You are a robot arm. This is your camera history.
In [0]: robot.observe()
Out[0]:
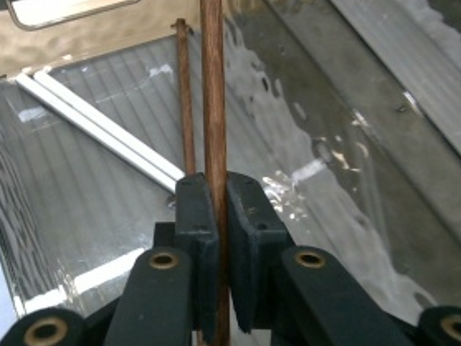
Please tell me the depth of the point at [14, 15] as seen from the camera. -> 19.4 centimetres
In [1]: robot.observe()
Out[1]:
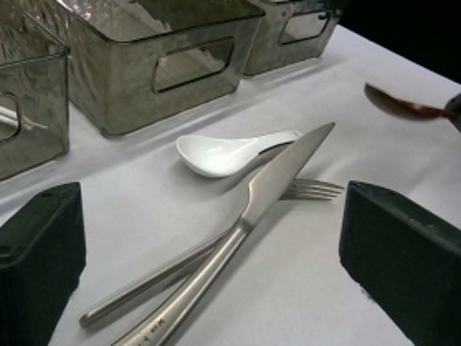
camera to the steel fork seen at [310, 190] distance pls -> 27.7 centimetres
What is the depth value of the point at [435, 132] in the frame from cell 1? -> 40.1 centimetres
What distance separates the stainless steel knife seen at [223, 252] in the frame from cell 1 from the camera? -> 19.7 centimetres
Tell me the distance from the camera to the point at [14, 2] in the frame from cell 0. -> 18.9 centimetres
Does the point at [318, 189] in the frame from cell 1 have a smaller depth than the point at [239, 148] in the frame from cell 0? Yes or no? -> no
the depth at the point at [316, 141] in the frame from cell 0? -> 19.8 centimetres
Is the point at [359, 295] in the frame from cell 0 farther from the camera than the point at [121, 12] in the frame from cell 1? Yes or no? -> no
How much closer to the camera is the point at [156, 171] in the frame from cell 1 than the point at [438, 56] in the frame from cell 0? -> 6.2 centimetres
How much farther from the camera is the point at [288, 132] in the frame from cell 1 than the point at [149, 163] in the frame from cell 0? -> 9.9 centimetres
